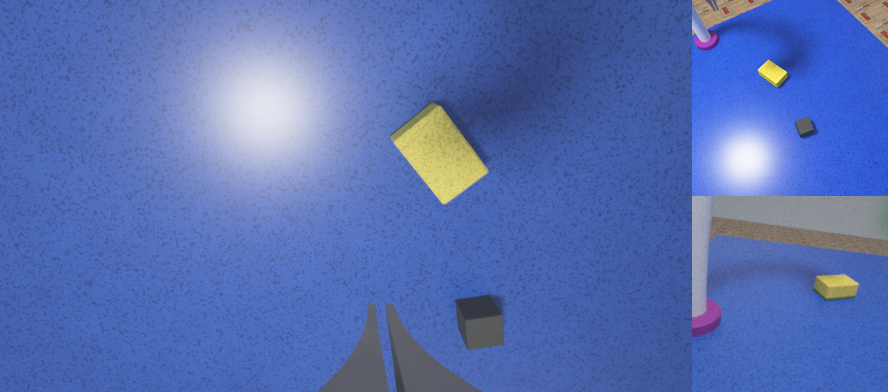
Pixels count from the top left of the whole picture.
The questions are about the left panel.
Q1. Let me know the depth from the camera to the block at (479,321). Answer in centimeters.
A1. 43.4 centimeters, roughly.

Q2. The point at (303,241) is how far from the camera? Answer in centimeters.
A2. It's about 44.6 centimeters away.

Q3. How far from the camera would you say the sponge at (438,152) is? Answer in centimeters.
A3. The camera is 37.5 centimeters from the sponge at (438,152).

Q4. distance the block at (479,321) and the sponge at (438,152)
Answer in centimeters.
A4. Straight line: 20.2 centimeters.

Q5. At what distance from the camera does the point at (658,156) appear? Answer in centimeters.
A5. Roughly 41.7 centimeters.

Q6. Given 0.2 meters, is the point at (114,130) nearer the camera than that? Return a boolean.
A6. False

